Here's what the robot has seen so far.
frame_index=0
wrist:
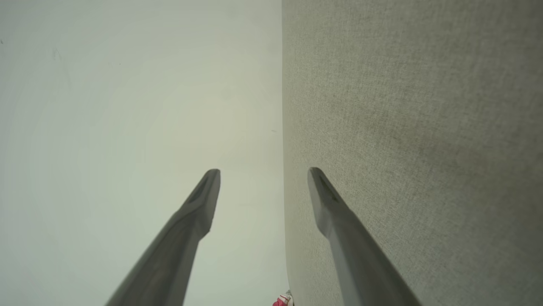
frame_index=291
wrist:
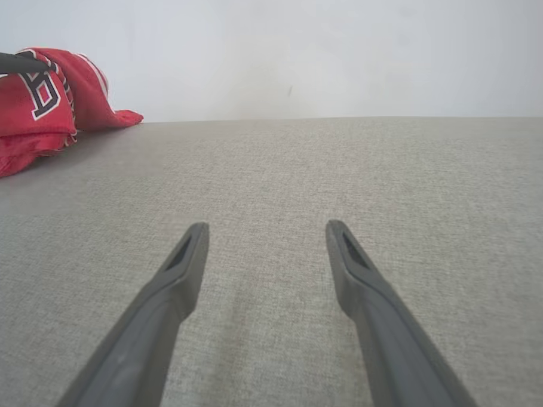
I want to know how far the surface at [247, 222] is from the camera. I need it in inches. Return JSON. {"estimate_in": 7.6}
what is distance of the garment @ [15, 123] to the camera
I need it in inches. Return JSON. {"estimate_in": 10.9}
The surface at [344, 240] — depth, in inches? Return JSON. {"estimate_in": 3.9}
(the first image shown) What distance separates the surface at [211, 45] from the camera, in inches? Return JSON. {"estimate_in": 20.6}
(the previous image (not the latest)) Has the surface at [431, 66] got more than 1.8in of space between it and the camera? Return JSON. {"estimate": true}
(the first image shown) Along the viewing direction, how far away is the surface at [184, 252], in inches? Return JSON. {"estimate_in": 2.6}
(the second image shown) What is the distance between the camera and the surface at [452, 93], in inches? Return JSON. {"estimate_in": 18.4}
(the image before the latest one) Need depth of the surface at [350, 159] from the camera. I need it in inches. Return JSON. {"estimate_in": 7.4}
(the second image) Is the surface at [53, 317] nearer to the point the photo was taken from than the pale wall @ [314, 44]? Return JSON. {"estimate": true}
